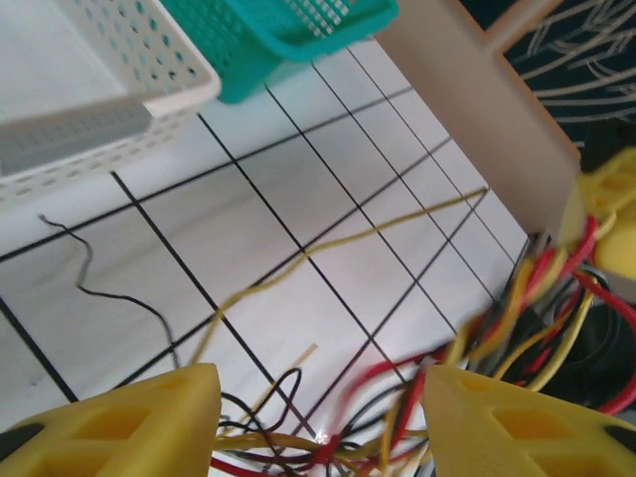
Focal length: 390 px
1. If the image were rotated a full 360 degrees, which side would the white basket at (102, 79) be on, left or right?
Left.
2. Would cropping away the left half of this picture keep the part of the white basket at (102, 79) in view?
No.
